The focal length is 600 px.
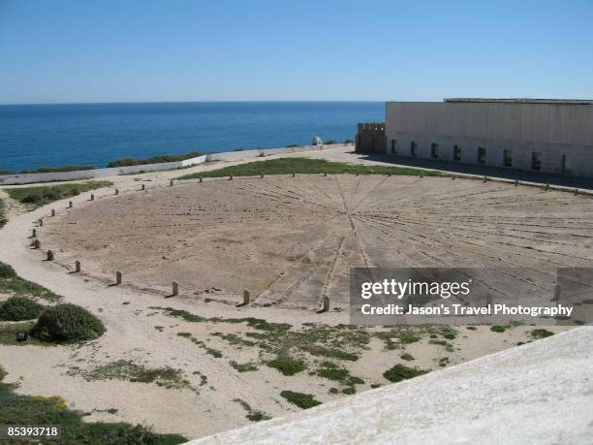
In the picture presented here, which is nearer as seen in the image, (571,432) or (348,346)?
(571,432)

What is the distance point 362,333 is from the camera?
1953 centimetres

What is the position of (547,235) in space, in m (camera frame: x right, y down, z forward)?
(13.19, 0.66, 31.42)

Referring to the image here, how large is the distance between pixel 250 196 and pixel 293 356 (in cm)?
2584

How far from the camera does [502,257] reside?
27.7 metres

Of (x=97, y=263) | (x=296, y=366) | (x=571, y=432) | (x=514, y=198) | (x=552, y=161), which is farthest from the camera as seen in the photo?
(x=552, y=161)

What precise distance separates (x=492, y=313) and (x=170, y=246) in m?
16.6

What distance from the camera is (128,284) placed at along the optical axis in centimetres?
2514

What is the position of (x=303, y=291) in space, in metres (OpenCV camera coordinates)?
(0.29, 2.76, 24.06)

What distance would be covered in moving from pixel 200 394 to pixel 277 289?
917 centimetres

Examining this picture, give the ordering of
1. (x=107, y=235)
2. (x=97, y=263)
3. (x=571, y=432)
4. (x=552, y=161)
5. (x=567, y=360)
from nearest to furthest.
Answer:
(x=571, y=432)
(x=567, y=360)
(x=97, y=263)
(x=107, y=235)
(x=552, y=161)

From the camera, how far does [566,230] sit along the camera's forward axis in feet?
106

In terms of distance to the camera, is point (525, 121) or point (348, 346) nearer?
point (348, 346)

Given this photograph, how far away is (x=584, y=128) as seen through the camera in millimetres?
45812

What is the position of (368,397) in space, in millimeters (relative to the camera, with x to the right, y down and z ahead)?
(1660, 4034, 13781)

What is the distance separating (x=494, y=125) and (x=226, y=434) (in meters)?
45.9

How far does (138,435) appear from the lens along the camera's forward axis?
1323 cm

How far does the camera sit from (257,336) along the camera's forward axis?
19375 mm

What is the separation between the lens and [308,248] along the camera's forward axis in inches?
1179

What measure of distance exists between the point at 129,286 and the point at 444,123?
39922 mm

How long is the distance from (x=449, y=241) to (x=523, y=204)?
10.9 meters

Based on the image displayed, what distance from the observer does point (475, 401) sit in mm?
12312
